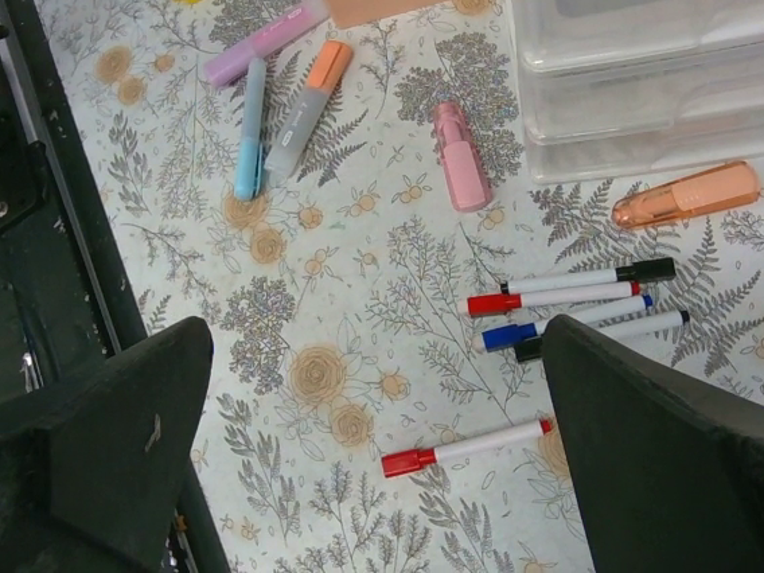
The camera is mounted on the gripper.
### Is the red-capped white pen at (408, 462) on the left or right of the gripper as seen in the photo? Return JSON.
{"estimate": "right"}

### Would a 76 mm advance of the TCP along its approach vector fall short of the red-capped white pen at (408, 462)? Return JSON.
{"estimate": false}

